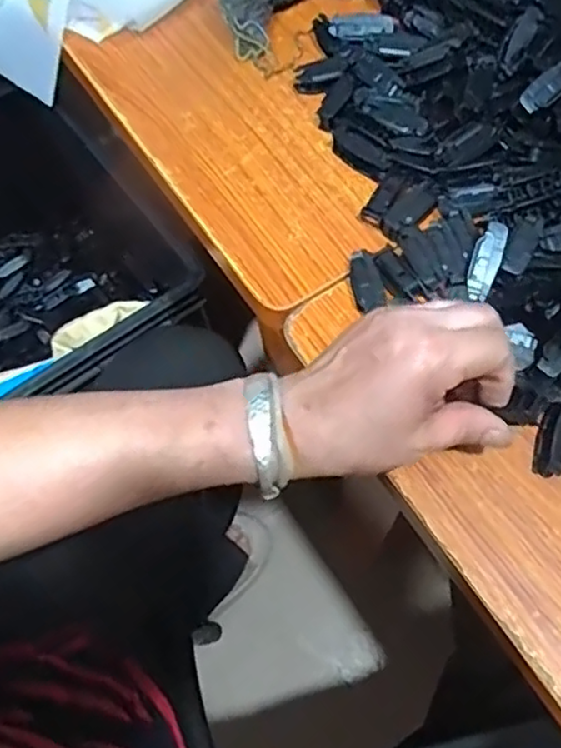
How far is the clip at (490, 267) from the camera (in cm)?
40.8
